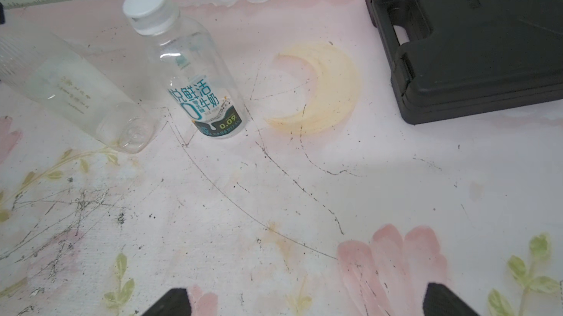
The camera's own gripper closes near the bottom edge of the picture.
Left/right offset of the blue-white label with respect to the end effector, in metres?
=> left by 0.108
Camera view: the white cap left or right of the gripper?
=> left
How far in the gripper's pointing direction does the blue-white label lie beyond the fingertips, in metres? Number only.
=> 0.204
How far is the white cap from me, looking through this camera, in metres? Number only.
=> 0.214
